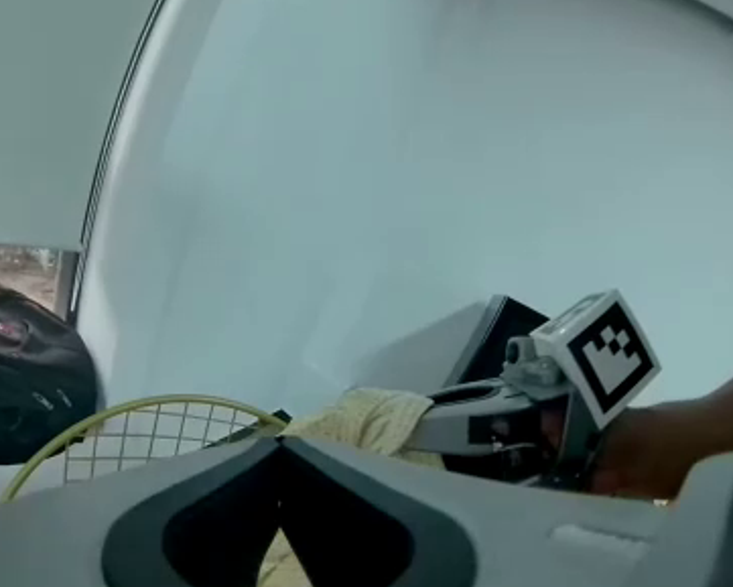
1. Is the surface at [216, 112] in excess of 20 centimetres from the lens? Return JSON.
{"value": true}
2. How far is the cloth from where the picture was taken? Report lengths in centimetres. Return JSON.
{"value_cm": 21.0}
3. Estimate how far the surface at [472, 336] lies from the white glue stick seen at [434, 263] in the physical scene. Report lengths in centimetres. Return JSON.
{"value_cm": null}
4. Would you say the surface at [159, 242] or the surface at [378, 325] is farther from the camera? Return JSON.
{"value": "surface at [378, 325]"}
